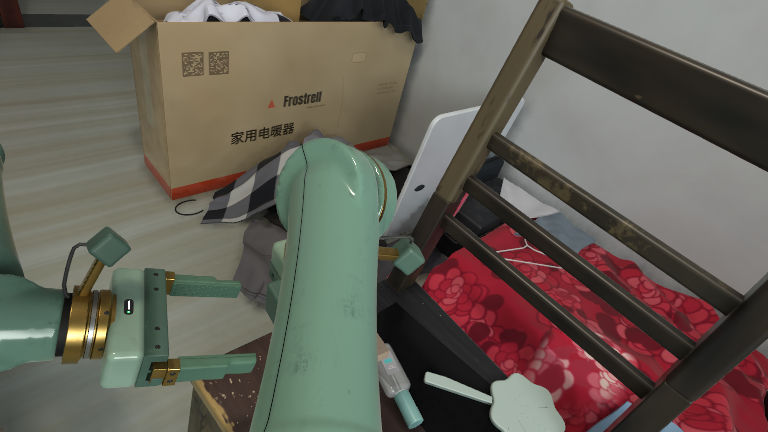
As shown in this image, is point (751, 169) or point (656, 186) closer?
point (751, 169)

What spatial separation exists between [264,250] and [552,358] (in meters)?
0.87

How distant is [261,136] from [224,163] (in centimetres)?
15.9

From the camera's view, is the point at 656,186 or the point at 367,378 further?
the point at 656,186

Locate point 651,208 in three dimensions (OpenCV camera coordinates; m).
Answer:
(0.833, -0.023, 1.342)

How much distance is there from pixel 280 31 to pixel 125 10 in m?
0.41

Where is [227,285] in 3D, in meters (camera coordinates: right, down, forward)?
(-0.183, 0.081, 0.503)

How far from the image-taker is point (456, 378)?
626 mm

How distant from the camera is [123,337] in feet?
1.25

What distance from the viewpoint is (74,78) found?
1.88m

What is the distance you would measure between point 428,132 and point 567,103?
54.5cm

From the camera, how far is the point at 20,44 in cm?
199.3

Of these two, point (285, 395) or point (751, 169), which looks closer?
point (285, 395)

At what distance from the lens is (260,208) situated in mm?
1432

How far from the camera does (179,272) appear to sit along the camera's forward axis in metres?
1.22

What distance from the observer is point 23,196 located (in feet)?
4.26

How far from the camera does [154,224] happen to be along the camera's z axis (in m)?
1.34

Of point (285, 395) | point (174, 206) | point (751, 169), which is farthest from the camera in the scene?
point (174, 206)

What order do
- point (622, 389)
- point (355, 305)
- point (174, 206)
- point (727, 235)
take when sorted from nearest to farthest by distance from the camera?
1. point (355, 305)
2. point (622, 389)
3. point (727, 235)
4. point (174, 206)

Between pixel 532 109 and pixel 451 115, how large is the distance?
0.45 metres

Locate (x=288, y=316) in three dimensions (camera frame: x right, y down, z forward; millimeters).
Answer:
(-52, 54, 233)

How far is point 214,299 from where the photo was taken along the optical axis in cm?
117.8

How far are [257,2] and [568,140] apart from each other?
1.13 meters
